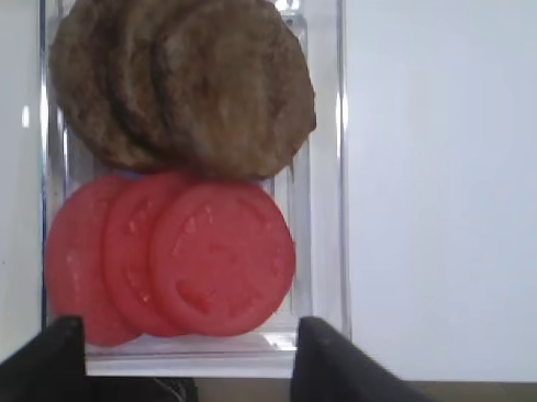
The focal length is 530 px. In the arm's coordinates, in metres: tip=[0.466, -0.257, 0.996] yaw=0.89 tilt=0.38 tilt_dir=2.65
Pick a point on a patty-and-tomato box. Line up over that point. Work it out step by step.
Patty-and-tomato box: pixel (321, 165)
Going straight down, the gripper lands at: (210, 297)
Offset right in the picture ≈ 0.059 m
Offset up in the picture ≈ 0.070 m
Picture right, in the arm's axes = (cos(yaw), sin(yaw)) = (cos(0.89), sin(0.89)) = (0.629, 0.777)
Picture up, in the arm's axes = (-sin(yaw), cos(yaw)) = (-0.777, 0.629)
Move = offset right × picture right + offset up × picture up = 0.059 × (0.629, 0.777) + 0.070 × (-0.777, 0.629) = (-0.017, 0.090) m
Target = tip + move = (0.466, -0.257) + (-0.017, 0.090) = (0.449, -0.167) m
Distance to move = √((-0.017)² + 0.090²) = 0.092 m
Lined up already (within 0.02 m)? 0.092 ≥ 0.02, so no
